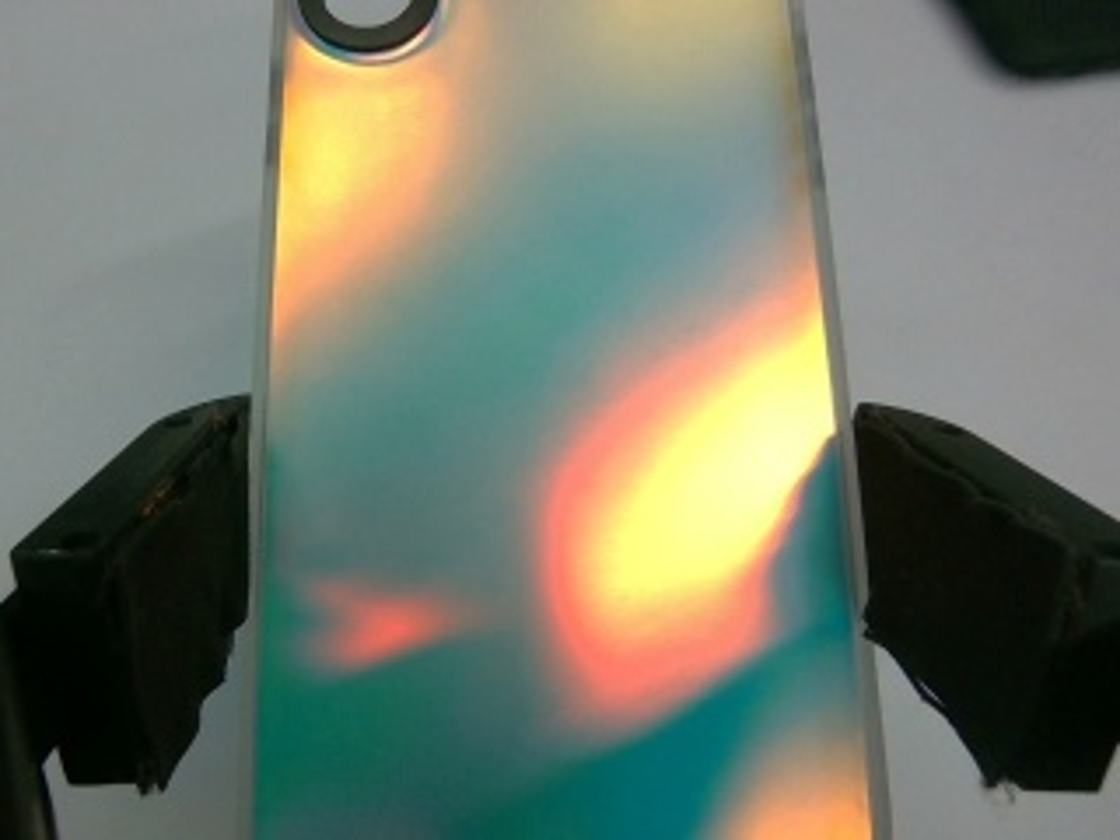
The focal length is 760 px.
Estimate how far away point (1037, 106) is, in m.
0.23
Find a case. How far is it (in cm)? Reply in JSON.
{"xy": [551, 435], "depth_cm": 8.1}
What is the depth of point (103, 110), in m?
0.23
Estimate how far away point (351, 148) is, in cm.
8.6
